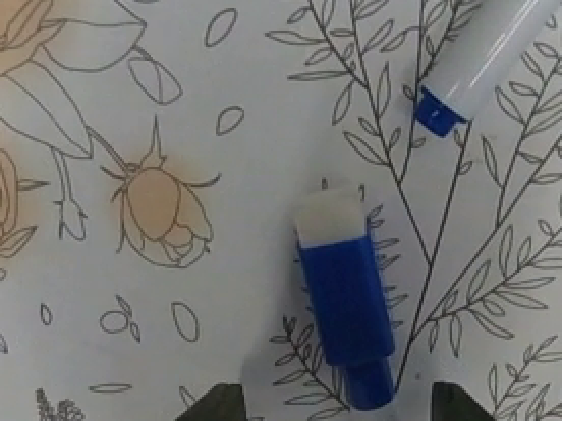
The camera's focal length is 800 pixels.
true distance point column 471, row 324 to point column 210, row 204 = 5.3 cm.
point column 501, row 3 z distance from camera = 12.7 cm.
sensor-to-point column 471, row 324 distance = 14.7 cm.
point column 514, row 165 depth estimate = 13.9 cm.
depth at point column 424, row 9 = 13.5 cm.
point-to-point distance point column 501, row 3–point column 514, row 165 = 2.8 cm.
